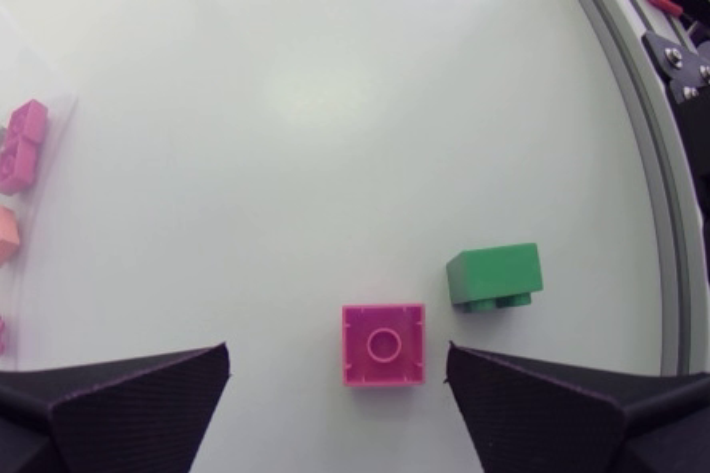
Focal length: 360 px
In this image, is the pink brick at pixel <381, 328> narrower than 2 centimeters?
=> Nope.
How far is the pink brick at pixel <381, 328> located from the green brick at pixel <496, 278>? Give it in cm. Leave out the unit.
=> 4.8
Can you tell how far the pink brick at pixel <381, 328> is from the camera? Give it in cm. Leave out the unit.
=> 13.8
